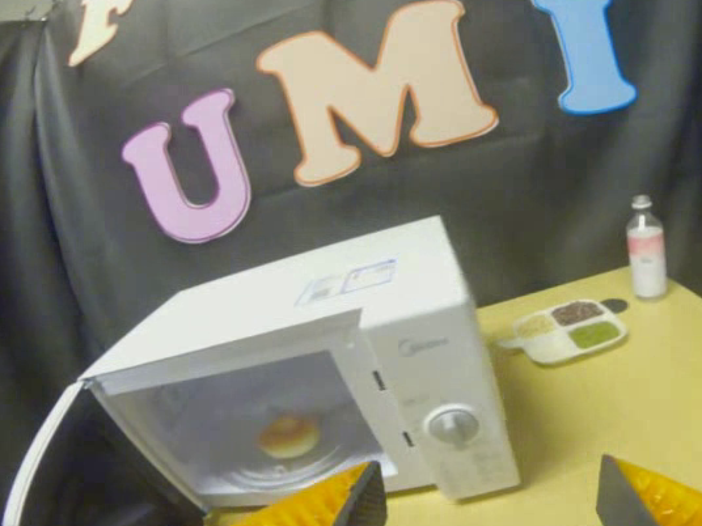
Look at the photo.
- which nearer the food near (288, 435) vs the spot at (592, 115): food near (288, 435)
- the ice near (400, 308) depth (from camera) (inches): No ice visible
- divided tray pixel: (571, 329)
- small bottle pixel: (646, 247)
